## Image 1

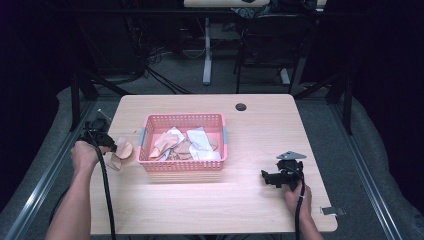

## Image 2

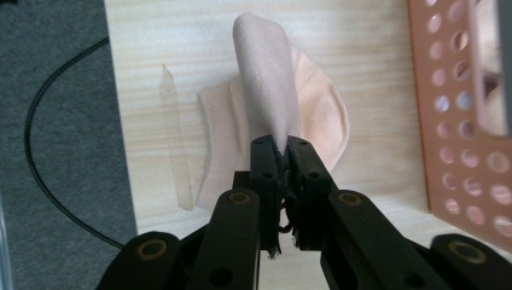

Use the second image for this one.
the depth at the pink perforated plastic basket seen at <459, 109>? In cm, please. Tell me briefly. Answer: Looks like 13.6 centimeters.
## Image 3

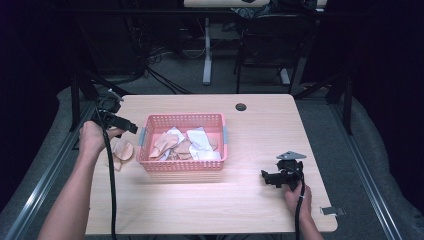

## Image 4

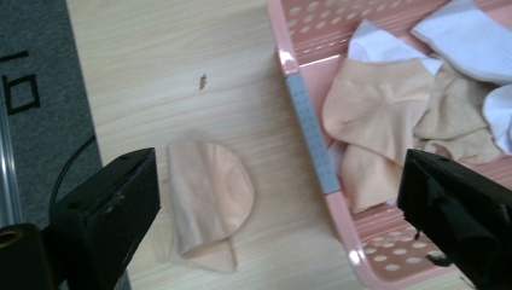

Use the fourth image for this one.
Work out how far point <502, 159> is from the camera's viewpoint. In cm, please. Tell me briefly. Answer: 24.5 centimeters from the camera.
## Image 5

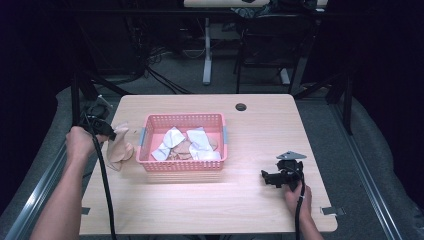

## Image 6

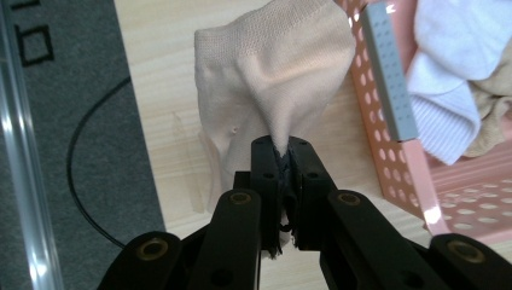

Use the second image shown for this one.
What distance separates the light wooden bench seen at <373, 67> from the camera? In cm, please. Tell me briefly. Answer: I'd estimate 16.9 centimeters.
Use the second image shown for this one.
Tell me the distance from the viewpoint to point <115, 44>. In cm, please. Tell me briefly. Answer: 15.7 centimeters or so.
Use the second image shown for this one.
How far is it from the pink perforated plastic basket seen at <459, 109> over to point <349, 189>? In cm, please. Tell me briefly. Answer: About 7.5 centimeters, straight-line.
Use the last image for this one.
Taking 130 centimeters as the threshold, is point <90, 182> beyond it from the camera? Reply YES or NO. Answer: NO
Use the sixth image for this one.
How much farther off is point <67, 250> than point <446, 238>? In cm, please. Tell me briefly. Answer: Around 80.3 centimeters deeper.
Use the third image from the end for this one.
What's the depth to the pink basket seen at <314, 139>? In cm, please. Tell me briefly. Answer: Roughly 16.5 centimeters from the viewpoint.
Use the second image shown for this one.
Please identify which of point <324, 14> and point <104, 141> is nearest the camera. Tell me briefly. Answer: Should be point <324, 14>.
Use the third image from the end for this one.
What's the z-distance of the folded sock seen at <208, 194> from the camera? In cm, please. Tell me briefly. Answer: That's 23.2 centimeters.
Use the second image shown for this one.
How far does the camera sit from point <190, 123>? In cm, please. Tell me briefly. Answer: The camera is 16.3 centimeters from point <190, 123>.
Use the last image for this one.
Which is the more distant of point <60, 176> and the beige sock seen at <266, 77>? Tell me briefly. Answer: Point <60, 176>, by depth.
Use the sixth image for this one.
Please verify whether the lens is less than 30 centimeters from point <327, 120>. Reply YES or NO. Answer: YES
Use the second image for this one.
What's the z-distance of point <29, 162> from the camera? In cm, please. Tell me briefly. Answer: It's 75.4 centimeters away.
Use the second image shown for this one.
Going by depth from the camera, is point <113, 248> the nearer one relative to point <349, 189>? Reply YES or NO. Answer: NO
